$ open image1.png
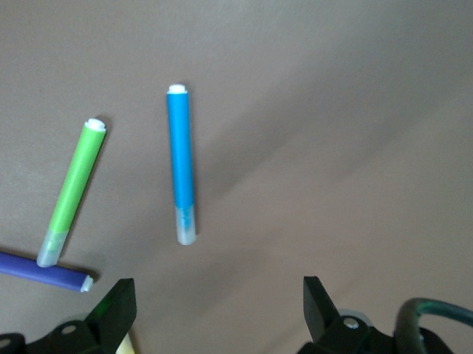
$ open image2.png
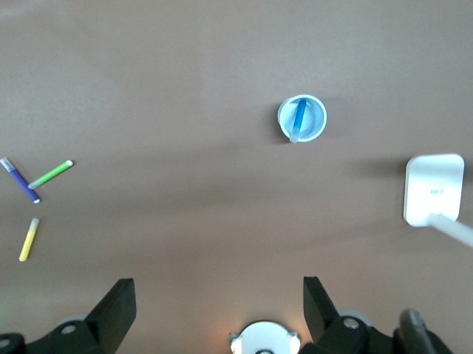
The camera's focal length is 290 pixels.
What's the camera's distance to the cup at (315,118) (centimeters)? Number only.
60.5
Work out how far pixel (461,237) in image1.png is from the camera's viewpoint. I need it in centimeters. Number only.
30.6
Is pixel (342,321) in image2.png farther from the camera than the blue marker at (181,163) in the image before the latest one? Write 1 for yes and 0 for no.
0
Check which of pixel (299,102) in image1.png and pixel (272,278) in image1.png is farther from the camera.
pixel (272,278) in image1.png
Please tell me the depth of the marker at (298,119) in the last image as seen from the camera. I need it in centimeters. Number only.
59.7
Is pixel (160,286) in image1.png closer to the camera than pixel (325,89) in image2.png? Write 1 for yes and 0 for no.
1
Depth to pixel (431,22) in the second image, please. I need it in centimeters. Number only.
58.3
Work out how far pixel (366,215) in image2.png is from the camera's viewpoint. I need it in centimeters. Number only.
69.1
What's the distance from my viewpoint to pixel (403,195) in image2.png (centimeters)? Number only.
67.3
